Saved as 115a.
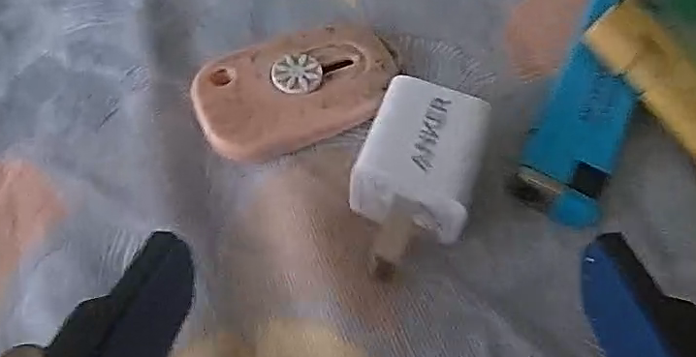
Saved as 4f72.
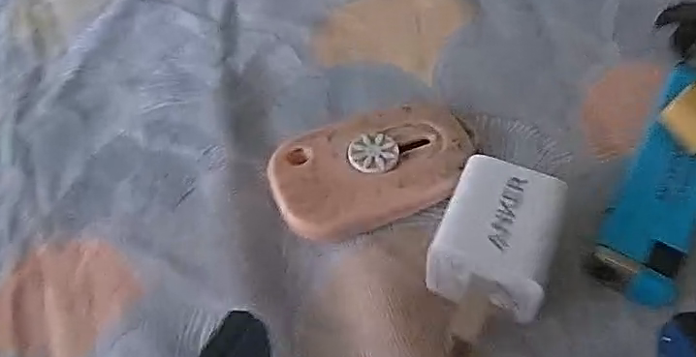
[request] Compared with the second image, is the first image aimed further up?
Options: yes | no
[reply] no
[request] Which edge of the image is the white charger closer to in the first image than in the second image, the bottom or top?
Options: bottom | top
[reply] top
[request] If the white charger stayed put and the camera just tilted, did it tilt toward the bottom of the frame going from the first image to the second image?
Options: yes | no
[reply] no
